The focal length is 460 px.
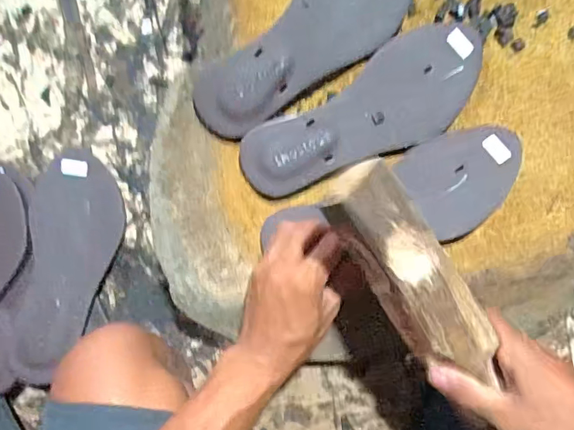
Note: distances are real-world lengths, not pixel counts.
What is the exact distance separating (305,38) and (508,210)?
243 millimetres

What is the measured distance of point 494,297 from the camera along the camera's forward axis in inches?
16.46

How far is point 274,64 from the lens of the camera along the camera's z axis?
0.444 metres

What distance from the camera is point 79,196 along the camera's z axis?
0.516 meters

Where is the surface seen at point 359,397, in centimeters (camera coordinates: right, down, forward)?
(8.1, 20.2, 48.0)

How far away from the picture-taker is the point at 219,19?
0.455 m

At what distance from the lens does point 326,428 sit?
1.567 ft

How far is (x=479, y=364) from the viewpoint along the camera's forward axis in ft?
1.059

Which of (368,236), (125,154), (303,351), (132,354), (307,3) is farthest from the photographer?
(125,154)

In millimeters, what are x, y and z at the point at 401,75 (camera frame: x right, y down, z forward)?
(107, -124, 444)

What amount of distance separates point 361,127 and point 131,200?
0.264 m

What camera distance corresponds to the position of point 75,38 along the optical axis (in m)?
0.555

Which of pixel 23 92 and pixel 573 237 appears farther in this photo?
pixel 23 92

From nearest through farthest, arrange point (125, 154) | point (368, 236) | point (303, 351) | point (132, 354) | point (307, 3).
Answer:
point (368, 236) < point (303, 351) < point (132, 354) < point (307, 3) < point (125, 154)

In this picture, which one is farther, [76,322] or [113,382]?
[76,322]

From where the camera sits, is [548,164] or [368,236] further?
[548,164]

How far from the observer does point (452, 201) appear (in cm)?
42.1

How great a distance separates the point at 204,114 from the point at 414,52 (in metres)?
0.200

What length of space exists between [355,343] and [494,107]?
0.275 m

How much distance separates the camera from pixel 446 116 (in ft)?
1.460

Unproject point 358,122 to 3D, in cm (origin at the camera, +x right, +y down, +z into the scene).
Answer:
(6.8, -8.3, 44.5)

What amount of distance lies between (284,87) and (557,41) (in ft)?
0.848

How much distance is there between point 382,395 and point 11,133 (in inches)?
19.83
